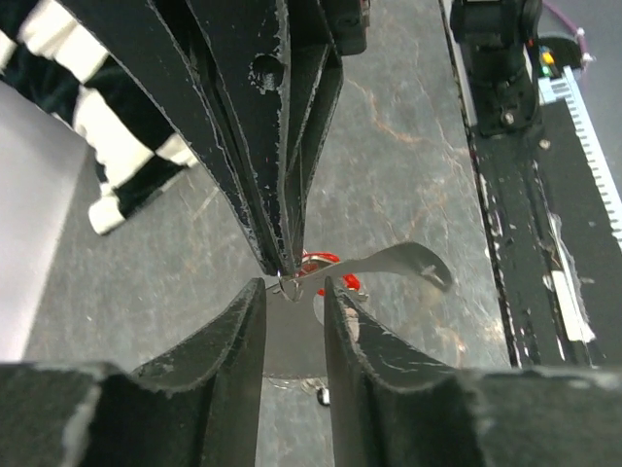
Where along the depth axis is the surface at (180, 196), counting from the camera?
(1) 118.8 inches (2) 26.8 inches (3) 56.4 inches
2
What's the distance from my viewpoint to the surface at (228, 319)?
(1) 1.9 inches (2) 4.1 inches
2
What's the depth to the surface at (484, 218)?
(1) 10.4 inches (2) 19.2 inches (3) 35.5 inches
2
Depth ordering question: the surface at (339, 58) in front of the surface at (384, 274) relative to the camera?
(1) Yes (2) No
1
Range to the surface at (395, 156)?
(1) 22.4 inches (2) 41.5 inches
1
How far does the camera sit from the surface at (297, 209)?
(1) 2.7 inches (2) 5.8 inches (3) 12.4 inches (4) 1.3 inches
2
